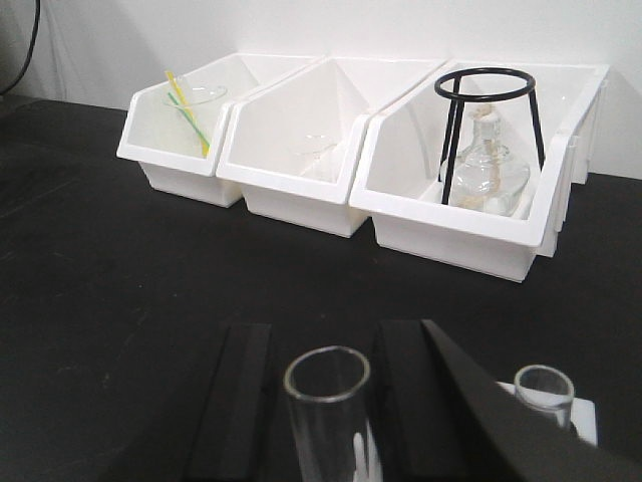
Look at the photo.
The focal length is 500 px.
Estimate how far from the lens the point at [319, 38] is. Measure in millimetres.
631
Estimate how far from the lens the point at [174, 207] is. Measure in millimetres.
577
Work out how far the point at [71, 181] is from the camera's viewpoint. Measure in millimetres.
674
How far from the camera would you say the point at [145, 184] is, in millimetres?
640
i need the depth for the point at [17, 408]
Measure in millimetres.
349
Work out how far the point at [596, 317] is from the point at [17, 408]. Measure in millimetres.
412
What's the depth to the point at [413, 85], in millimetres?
495
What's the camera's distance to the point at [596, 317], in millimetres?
358
